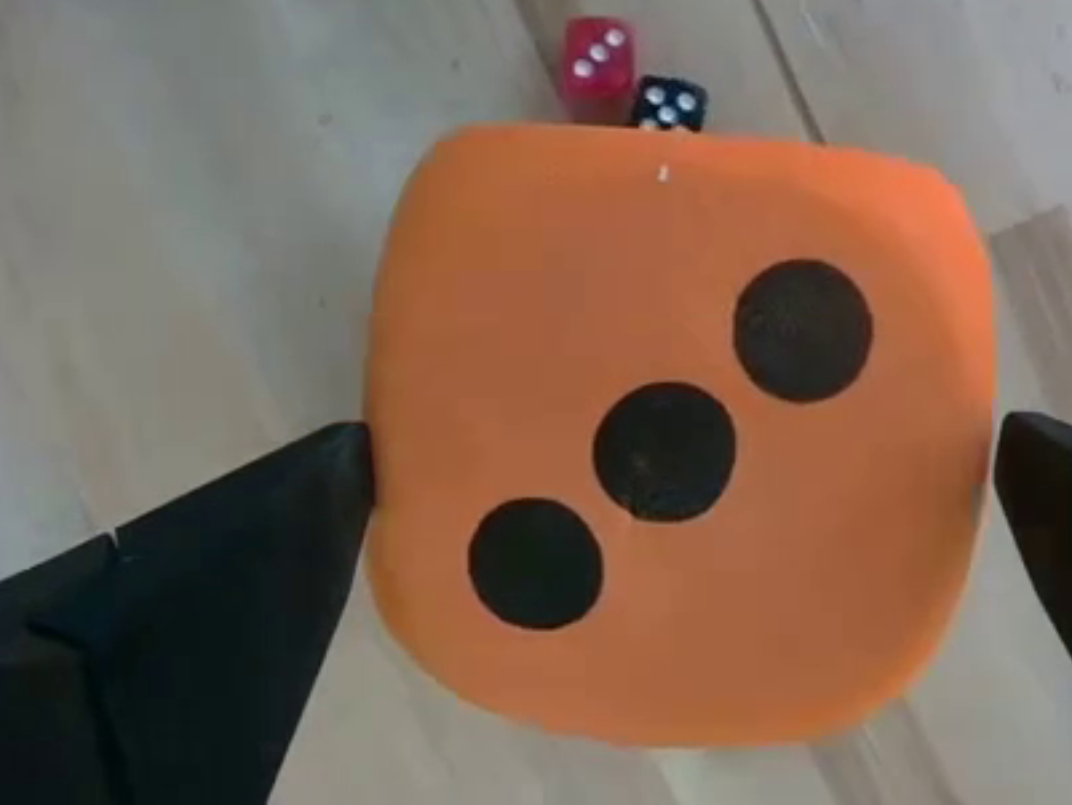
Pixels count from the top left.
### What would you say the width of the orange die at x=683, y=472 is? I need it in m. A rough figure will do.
0.08 m

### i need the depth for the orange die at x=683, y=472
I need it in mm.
106 mm

